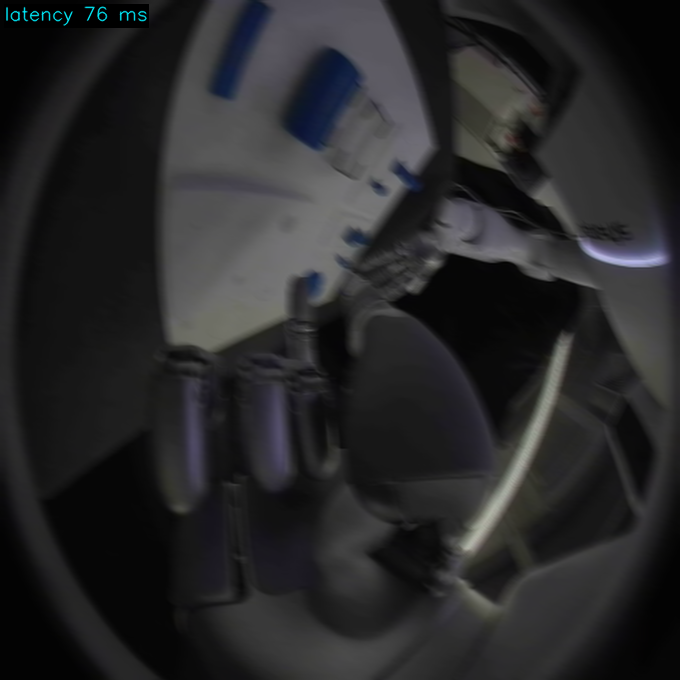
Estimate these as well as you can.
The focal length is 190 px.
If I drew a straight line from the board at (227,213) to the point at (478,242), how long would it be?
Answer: ~18.6 in
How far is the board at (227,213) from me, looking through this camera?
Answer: ~4.7 in
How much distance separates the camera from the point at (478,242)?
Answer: ~13.5 in
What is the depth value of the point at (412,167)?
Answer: ~10.8 in
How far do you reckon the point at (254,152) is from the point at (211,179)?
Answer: ~1.4 in
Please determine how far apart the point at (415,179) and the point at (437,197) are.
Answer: ~14.7 in
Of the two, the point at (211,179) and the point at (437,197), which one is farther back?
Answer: the point at (437,197)
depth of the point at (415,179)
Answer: ~8.9 in
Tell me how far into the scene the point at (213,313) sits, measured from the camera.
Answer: ~8.0 in
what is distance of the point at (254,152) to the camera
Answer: ~4.3 in
